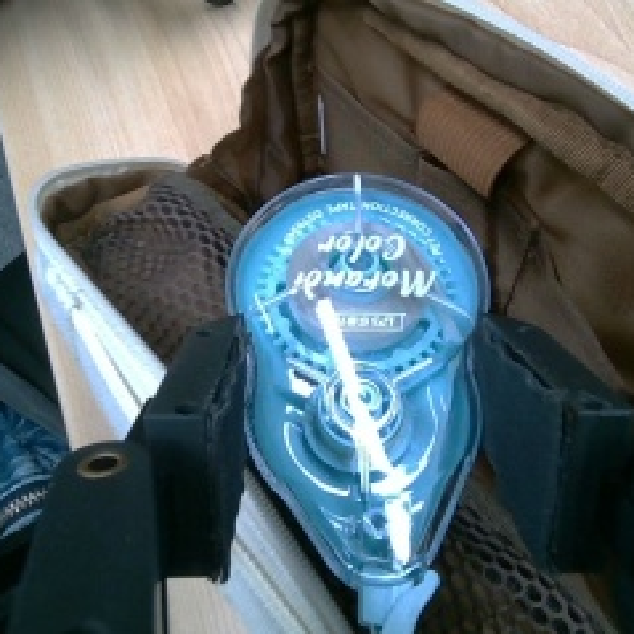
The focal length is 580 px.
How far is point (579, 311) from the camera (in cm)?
13.9
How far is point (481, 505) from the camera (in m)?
0.12
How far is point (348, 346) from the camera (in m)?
0.10
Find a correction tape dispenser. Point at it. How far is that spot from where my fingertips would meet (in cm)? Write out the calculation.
Where the fingertips would meet: at (357, 362), depth: about 11.2 cm
Correction tape dispenser: at (356, 285), depth: about 10.4 cm
Forward = object depth - fingertip depth = 10.4 - 11.2 = -0.8 cm
Right of the fingertips: about -0.1 cm
Down from the fingertips: about -1.4 cm
Straight-line distance = sqrt(forward^2 + right^2 + down^2) = sqrt((-0.8)^2 + (-0.1)^2 + (-1.4)^2) = 1.6 cm
